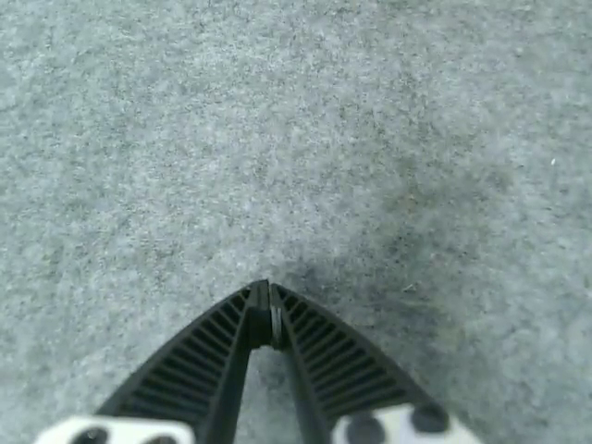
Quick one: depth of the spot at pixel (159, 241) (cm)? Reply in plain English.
Roughly 16.9 centimetres.
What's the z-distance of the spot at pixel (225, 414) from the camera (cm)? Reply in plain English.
Maybe 8.5 centimetres.
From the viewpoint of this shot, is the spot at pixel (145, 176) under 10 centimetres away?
no
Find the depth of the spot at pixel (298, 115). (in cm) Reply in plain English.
The depth is 19.0 centimetres.
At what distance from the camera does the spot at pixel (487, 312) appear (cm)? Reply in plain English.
The spot at pixel (487, 312) sits about 16.0 centimetres away.
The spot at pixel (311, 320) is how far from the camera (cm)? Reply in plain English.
Around 10.7 centimetres.
